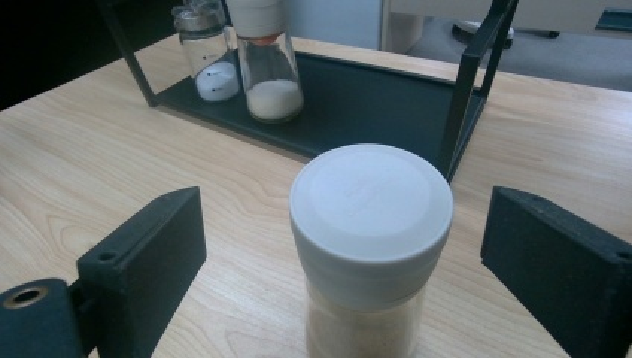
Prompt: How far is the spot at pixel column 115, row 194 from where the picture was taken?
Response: The spot at pixel column 115, row 194 sits about 35.8 cm away.

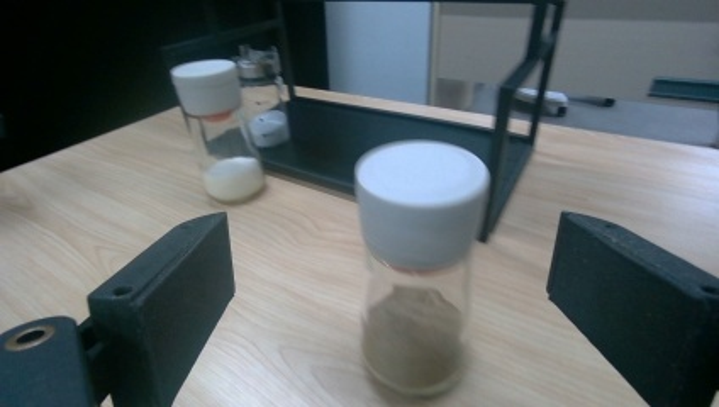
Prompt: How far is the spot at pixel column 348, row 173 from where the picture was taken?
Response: The spot at pixel column 348, row 173 sits about 43.9 cm away.

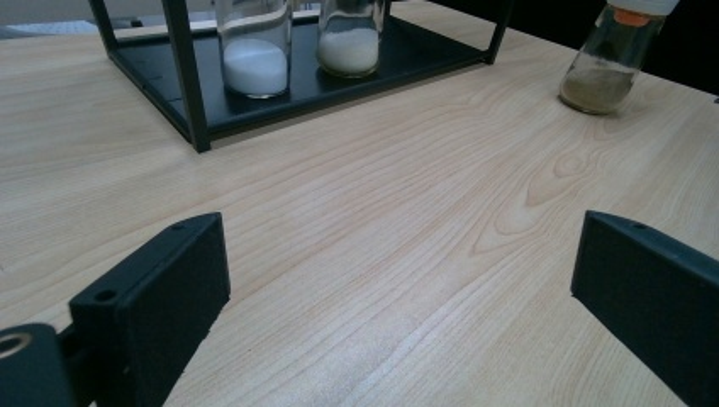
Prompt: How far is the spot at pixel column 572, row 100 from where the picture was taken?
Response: The spot at pixel column 572, row 100 sits about 38.9 cm away.

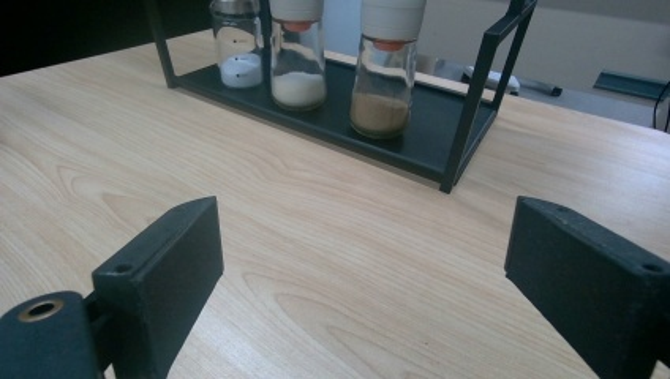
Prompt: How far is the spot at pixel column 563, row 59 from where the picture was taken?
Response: The spot at pixel column 563, row 59 sits about 133.7 cm away.

